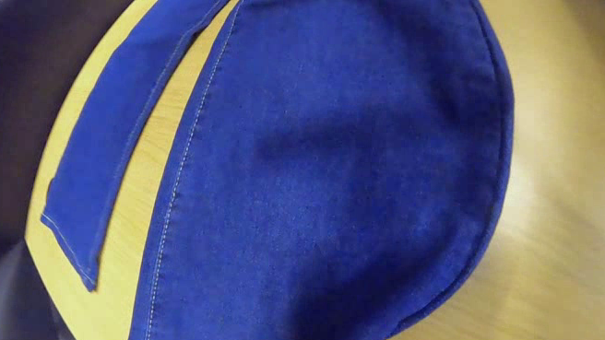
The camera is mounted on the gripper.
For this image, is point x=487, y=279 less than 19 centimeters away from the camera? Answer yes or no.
yes
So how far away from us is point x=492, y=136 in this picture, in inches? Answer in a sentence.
From where the picture was taken, point x=492, y=136 is about 4.0 inches away.
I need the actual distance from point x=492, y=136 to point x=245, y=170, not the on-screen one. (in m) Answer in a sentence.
The direct distance between point x=492, y=136 and point x=245, y=170 works out to 0.115 meters.
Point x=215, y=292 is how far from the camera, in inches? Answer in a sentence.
Point x=215, y=292 appears at a camera distance of 5.2 inches.
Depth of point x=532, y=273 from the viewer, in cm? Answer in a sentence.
Along the camera's viewing axis, point x=532, y=273 is 8.4 centimeters out.
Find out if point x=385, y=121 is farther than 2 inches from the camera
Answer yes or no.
yes
